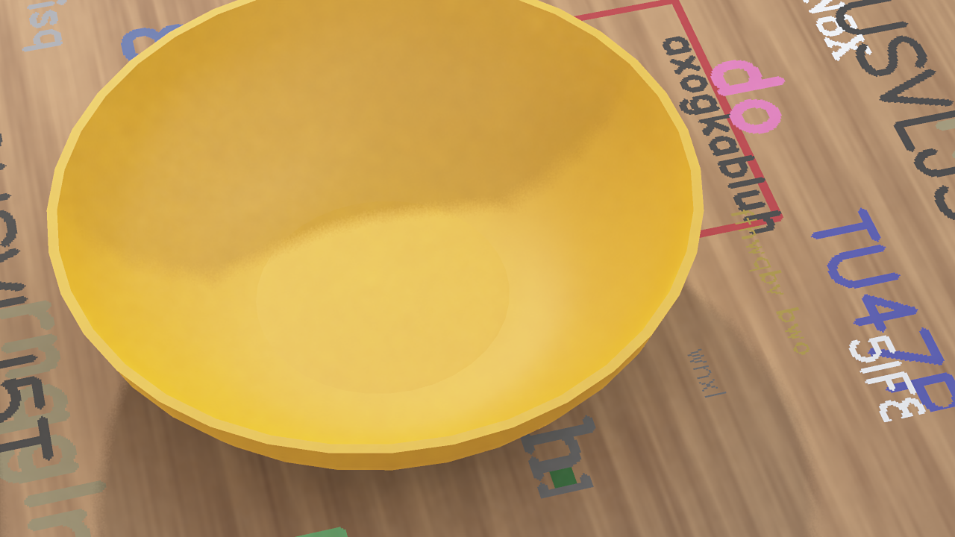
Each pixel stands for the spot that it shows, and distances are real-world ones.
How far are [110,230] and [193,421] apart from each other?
96 mm

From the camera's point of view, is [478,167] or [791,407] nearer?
[791,407]

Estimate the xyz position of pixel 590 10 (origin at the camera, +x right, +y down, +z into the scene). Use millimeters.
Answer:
(40, -91, 769)

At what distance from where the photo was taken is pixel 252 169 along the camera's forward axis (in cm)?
70.3

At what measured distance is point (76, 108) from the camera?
2.427ft

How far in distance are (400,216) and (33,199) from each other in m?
0.12

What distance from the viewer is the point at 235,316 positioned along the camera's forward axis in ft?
2.20

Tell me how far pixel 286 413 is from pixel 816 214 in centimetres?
18.7

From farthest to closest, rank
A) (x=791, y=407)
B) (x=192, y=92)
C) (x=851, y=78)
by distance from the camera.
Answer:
(x=851, y=78) > (x=192, y=92) > (x=791, y=407)

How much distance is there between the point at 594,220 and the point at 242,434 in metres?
0.15

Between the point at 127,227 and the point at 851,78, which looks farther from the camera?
the point at 851,78

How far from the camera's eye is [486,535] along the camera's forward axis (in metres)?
0.62

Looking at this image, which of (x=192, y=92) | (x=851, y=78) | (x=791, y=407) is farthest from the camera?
(x=851, y=78)

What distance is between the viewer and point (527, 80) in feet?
2.31

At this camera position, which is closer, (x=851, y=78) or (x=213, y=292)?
(x=213, y=292)

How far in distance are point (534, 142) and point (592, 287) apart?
0.199 ft

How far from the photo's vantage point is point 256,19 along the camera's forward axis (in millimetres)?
701

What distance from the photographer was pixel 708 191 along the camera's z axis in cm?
71.0

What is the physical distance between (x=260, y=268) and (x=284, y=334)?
0.03 metres

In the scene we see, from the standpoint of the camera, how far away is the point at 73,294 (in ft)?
2.02

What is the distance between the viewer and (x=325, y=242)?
0.69 m

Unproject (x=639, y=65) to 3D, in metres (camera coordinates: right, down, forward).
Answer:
(0.050, -0.063, 0.676)

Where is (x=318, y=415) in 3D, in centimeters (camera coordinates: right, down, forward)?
(-4.7, 4.4, 64.5)
